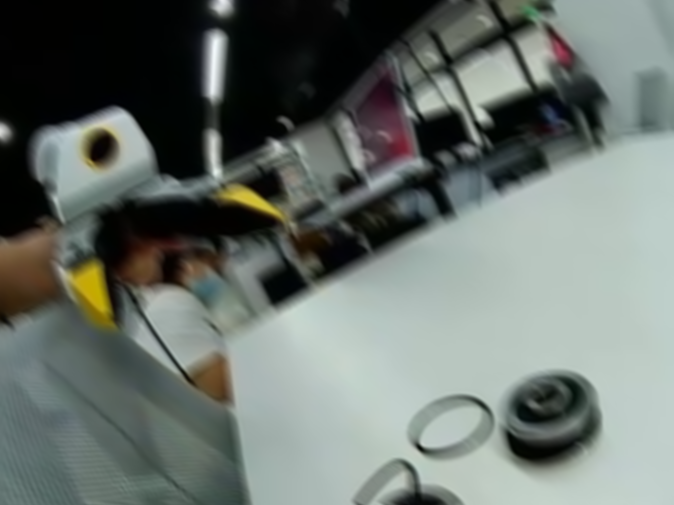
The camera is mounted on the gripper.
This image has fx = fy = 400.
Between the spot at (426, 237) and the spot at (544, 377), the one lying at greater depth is the spot at (426, 237).
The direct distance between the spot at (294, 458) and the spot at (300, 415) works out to 52 mm.
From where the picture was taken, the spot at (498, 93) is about 3669 mm away.
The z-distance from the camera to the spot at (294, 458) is 226 mm.
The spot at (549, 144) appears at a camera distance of 2079 mm.
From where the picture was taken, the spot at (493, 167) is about 2096 mm away.
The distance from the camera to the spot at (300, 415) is 278 mm.
